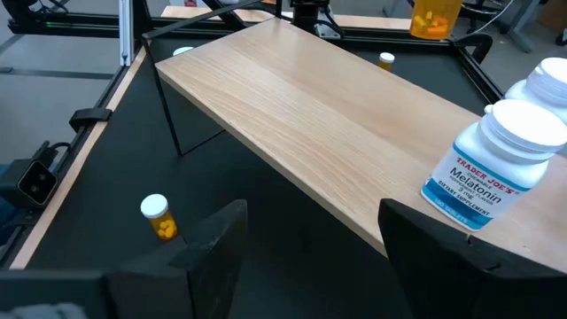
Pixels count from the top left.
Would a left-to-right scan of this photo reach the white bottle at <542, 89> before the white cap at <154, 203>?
No.
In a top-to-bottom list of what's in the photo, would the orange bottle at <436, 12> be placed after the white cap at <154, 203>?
No.
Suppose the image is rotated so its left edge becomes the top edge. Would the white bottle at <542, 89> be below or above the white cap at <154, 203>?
Below.
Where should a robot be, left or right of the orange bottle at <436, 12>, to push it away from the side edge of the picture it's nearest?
Right.
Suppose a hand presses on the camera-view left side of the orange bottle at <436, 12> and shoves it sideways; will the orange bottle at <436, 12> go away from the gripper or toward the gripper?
Away from the gripper.
